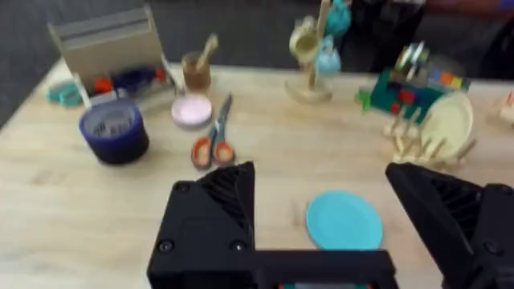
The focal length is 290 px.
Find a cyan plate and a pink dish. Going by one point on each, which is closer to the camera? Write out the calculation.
Cyan plate: at (344, 220), depth ≈ 45.3 cm
Pink dish: at (191, 110), depth ≈ 59.8 cm
Compare the depths: 45.3 < 59.8
Closer to the camera: cyan plate
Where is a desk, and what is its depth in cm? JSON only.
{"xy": [65, 209], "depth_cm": 45.7}
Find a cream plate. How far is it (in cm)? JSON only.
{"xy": [448, 121], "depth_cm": 49.9}
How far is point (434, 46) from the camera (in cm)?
238.2
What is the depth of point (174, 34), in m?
2.497
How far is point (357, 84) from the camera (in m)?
0.684
